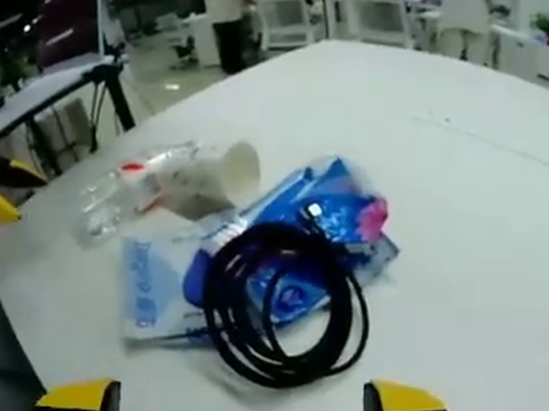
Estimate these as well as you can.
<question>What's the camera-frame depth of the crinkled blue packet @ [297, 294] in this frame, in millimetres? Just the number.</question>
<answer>222</answer>
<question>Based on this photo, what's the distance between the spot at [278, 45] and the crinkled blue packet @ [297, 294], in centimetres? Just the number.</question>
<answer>297.3</answer>
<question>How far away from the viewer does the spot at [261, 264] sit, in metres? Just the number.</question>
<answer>0.210</answer>
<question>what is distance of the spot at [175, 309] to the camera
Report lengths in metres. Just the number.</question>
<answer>0.225</answer>
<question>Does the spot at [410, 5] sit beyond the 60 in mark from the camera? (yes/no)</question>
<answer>yes</answer>
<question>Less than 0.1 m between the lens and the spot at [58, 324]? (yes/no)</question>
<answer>no</answer>
